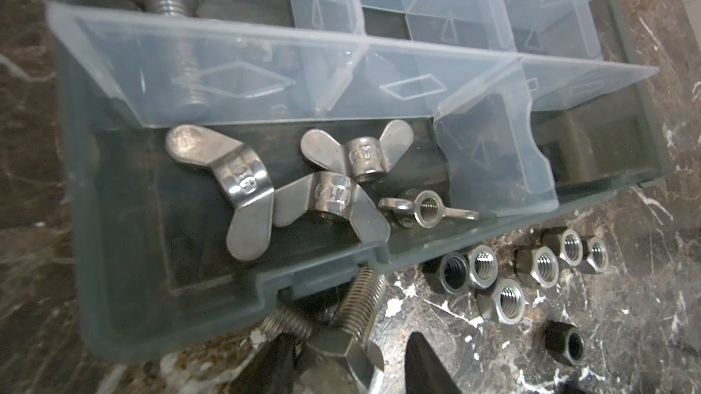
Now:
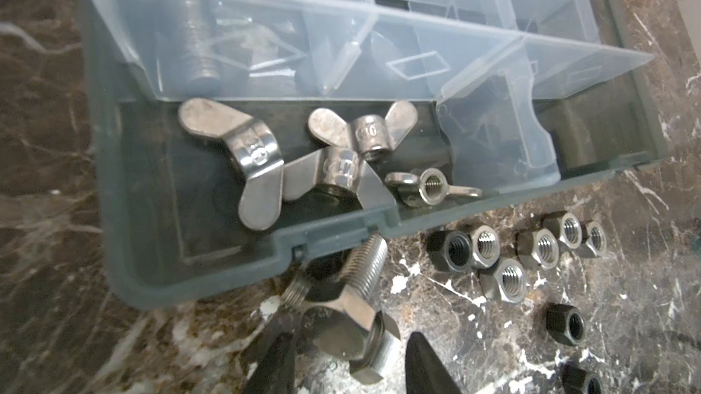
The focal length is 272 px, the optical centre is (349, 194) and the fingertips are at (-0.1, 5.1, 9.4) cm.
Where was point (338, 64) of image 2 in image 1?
[330, 90]
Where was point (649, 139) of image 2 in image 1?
[653, 153]
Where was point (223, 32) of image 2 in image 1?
[210, 64]
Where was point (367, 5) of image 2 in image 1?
[357, 36]
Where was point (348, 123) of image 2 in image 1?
[341, 145]
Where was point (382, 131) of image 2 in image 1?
[376, 153]
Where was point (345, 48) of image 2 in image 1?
[337, 76]
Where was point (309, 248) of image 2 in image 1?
[295, 290]
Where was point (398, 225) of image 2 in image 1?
[390, 263]
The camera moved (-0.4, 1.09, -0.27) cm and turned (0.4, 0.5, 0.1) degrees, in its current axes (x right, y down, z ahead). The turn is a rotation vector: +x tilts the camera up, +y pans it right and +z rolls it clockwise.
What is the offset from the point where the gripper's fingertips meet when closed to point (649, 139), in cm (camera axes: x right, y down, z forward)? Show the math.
In image 1: (653, 153)
Lens distortion: small
Corrected for the turn = (653, 153) rotated by (-0.4, -0.5, -0.1) degrees = (647, 155)
Parallax in y = 155 − 139 = 16 px
Pixels from centre = 155 − 194 = -39 px
Depth = (focal length × move down − pixels from centre × move ahead) / parallax = (272 × 1.09 − (-39) × (-0.27)) / 16 = (296.48 − 10.53) / 16 = 285.95 / 16 = 17.9 cm
Right of the camera ≈ 19.9 cm
Down from the camera ≈ -3.5 cm
Offset = (right, down, depth) − fingertips = (19.9, -3.5, 17.9) − (-0.1, 5.1, 9.4) = (20.0, -8.6, 8.5) cm
Is that point where the fingertips would close? no
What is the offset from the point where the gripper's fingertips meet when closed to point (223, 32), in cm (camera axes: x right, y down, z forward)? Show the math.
In image 1: (210, 64)
Lens distortion: small
Corrected for the turn = (210, 64) rotated by (-0.4, -0.5, -0.1) degrees = (207, 66)
Parallax in y = 66 − 32 = 34 px
Pixels from centre = 66 − 194 = -128 px
Depth = (focal length × move down − pixels from centre × move ahead) / parallax = (272 × 1.09 − (-128) × (-0.27)) / 34 = (296.48 − 34.56) / 34 = 261.92 / 34 = 7.7 cm
Right of the camera ≈ -3.6 cm
Down from the camera ≈ -4.3 cm
Offset = (right, down, depth) − fingertips = (-3.6, -4.3, 7.7) − (-0.1, 5.1, 9.4) = (-3.5, -9.4, -1.7) cm
Is that point where the fingertips would close? no
